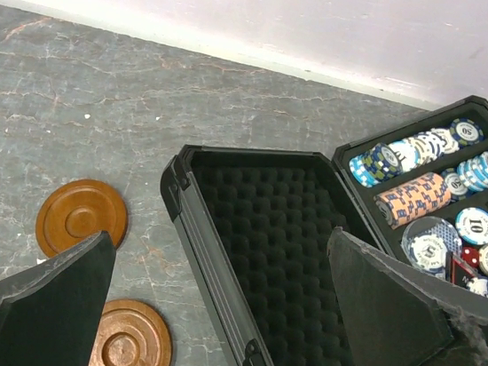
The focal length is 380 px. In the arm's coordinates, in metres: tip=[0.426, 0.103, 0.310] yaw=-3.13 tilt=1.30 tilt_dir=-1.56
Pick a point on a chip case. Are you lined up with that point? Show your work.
Chip case: at (258, 249)
Going straight down, the gripper lands at: (224, 292)
Gap right in the image ≈ 0.029 m
Gap up in the image ≈ 0.044 m
Image right, in the arm's axes = (cos(yaw), sin(yaw)) = (cos(-3.13), sin(-3.13)) = (-1.000, -0.012)
Image up, in the arm's axes = (-sin(yaw), cos(yaw)) = (0.012, -1.000)
Move = gap right × image right + gap up × image up = 0.029 × (-1.000, -0.012) + 0.044 × (0.012, -1.000) = (-0.028, -0.044) m
New position = tip + move = (0.426, 0.103) + (-0.028, -0.044) = (0.398, 0.059) m
Length of the move = √((-0.028)² + (-0.044)²) = 0.052 m
Lined up (within 0.02 m)? 0.052 ≥ 0.02, so no
